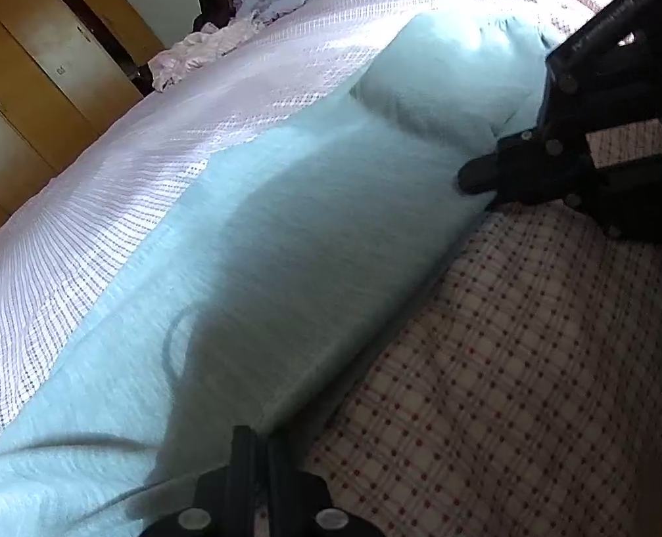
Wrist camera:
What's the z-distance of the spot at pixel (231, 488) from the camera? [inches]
3.1 in
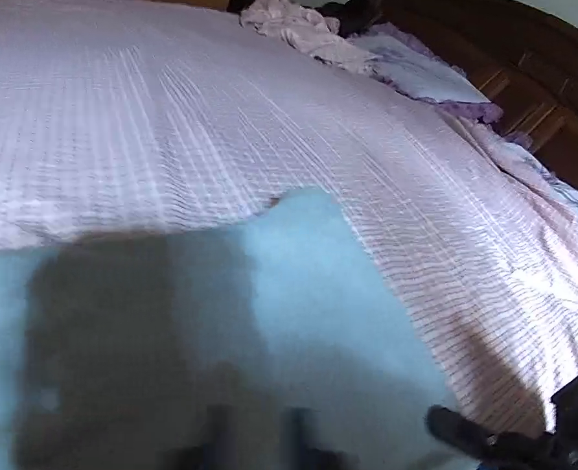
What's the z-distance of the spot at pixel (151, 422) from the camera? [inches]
5.9 in
